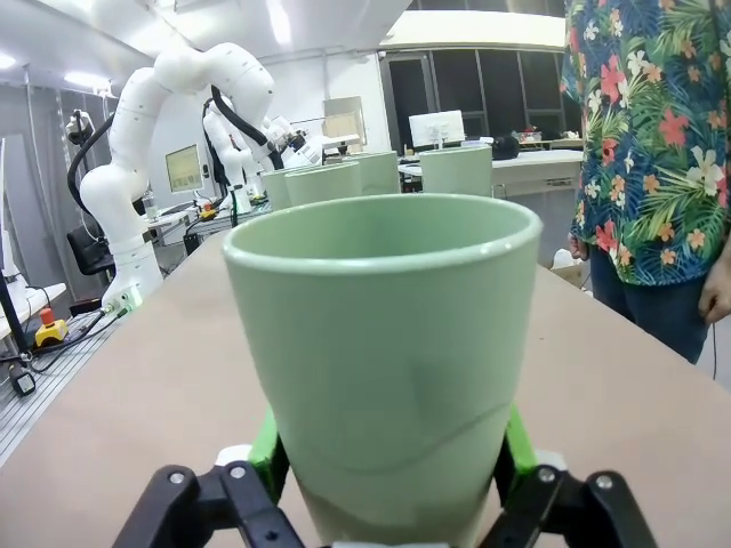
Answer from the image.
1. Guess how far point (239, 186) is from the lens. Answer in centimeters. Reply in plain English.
Its depth is about 248.8cm.
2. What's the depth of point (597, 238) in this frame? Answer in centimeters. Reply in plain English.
68.8cm from the camera.
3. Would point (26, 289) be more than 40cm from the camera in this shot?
Yes.
